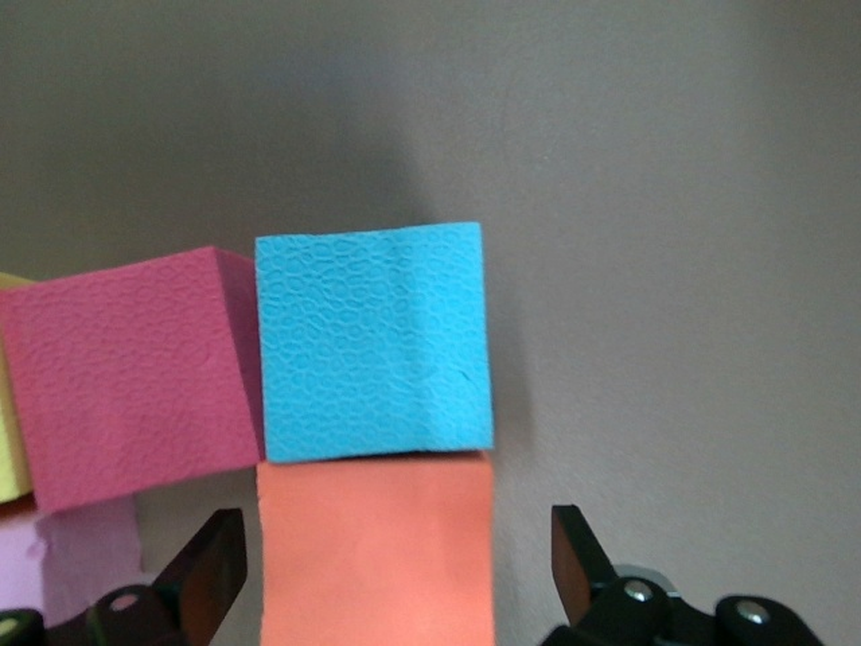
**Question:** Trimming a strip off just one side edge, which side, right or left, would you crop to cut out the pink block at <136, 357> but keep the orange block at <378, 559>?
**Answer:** left

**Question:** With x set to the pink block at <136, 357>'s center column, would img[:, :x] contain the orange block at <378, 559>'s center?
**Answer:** no

